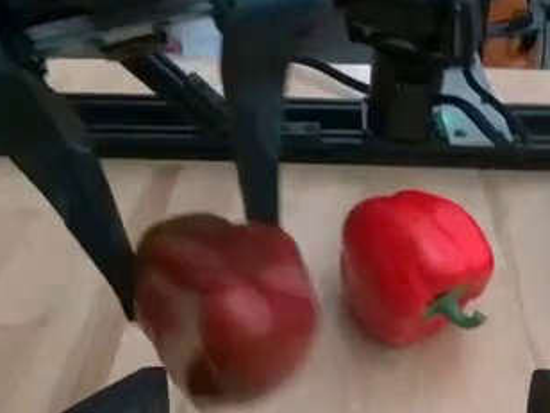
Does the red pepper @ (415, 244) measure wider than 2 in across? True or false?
true

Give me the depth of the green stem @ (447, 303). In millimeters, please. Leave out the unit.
297

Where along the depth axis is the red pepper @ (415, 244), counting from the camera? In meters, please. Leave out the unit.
0.292

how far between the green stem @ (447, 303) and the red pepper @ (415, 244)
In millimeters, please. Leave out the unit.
35

